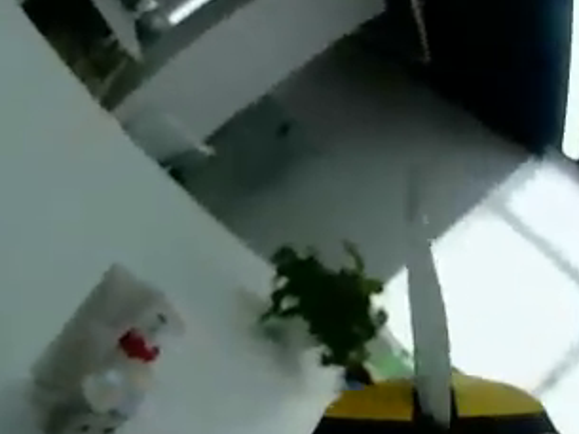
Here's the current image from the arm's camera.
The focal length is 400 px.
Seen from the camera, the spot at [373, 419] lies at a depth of eight centimetres.
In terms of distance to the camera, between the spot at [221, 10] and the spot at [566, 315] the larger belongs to the spot at [221, 10].
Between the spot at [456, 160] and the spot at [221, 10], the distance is two hundred sixteen centimetres.
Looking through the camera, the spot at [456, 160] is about two hundred eighty-five centimetres away.
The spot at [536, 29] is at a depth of two hundred twenty-five centimetres.
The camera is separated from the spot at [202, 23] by two hundred seventy-seven centimetres.
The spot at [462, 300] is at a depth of two hundred thirty-six centimetres.
